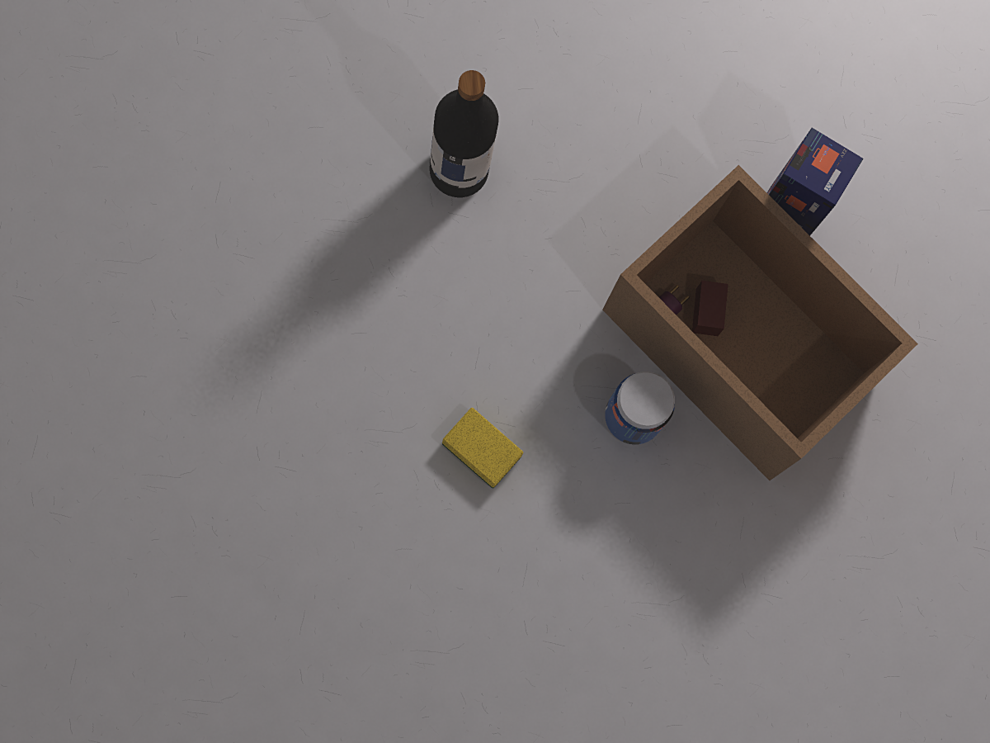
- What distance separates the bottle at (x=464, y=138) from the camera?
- about 2.09 m
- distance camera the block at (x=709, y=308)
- about 2.24 m
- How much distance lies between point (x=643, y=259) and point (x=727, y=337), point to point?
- about 0.22 m
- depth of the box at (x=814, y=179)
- about 2.09 m
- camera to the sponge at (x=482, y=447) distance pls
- about 2.19 m
